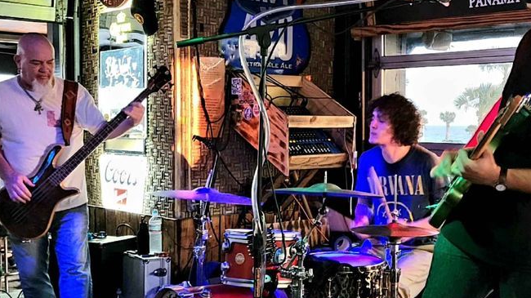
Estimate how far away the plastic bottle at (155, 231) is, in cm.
515.2
